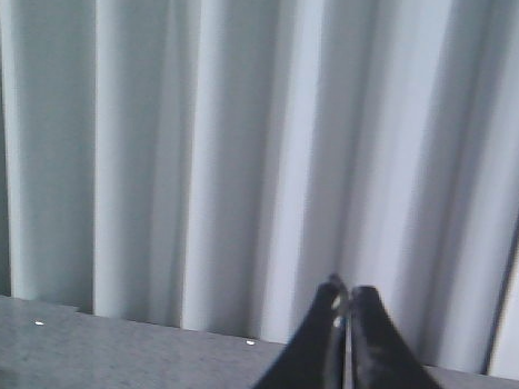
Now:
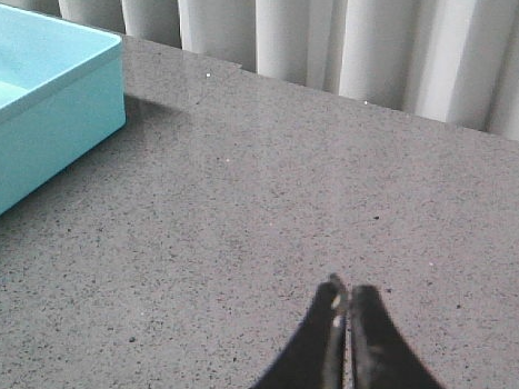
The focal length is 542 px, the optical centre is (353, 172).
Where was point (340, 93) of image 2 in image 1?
[183, 326]
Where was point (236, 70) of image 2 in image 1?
[71, 314]
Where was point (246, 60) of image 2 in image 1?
[83, 300]
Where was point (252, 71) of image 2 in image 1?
[89, 313]
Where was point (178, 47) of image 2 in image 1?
[7, 294]
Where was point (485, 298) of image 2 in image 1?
out of view
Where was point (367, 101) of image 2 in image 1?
[210, 332]
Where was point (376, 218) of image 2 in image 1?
out of view
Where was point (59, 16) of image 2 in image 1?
out of view
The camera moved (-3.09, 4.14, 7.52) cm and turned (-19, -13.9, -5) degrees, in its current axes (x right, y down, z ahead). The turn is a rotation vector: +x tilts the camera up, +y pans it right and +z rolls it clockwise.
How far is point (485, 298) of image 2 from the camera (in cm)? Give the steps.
Same point in image 1: out of view, so can't triangulate
Estimated depth ~ 46.7 cm
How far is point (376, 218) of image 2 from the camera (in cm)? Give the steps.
Same point in image 1: out of view, so can't triangulate
Estimated depth ~ 53.4 cm
